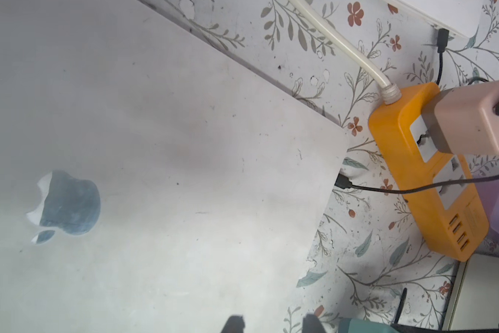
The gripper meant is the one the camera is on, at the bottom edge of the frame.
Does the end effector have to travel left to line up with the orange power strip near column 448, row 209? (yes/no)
No

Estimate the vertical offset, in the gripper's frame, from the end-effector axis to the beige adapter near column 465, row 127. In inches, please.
Up: 1.8 inches

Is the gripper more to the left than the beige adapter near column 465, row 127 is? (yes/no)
Yes

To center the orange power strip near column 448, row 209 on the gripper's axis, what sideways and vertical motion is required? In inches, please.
Right: 5.7 inches and down: 1.0 inches

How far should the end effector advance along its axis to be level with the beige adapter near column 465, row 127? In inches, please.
4.1 inches

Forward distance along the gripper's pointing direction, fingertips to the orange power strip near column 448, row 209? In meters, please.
0.119 meters

